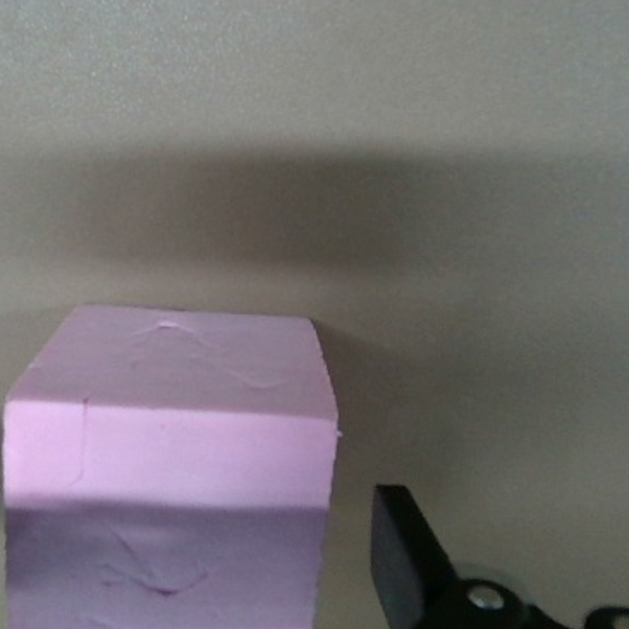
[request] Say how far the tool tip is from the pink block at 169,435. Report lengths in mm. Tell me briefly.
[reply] From the end effector fingertips to the pink block at 169,435 it is 49 millimeters.
